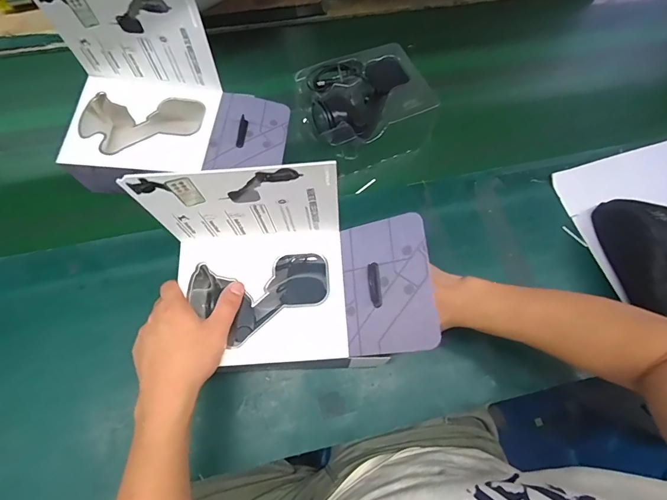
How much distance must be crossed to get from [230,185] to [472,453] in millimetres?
451

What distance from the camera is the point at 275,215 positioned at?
41.4cm

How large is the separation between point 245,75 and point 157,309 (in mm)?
611

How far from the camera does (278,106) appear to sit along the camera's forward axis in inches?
22.68

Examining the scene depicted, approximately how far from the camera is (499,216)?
23.44 inches

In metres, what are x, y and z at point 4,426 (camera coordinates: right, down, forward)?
(-0.391, 0.210, 0.448)

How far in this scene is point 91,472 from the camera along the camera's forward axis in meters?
0.459

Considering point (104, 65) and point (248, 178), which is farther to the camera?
point (104, 65)

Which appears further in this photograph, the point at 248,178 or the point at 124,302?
the point at 124,302

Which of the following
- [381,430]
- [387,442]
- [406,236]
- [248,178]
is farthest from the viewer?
[387,442]

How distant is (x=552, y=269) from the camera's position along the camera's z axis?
568mm

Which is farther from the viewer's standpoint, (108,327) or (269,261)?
(108,327)

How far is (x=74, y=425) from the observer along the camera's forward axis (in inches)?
18.46

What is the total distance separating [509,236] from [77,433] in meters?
0.648

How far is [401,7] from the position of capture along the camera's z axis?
0.786 metres

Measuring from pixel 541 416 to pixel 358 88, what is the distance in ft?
3.784

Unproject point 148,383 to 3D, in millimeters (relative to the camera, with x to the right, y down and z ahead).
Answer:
(-175, 127, 358)

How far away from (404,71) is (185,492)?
627mm

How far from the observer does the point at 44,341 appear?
0.490 meters

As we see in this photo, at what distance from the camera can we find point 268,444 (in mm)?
471

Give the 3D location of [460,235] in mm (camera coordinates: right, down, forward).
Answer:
(194, -22, 576)

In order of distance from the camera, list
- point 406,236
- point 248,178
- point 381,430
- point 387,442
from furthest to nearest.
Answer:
point 387,442
point 381,430
point 406,236
point 248,178

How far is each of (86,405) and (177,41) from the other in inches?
18.84
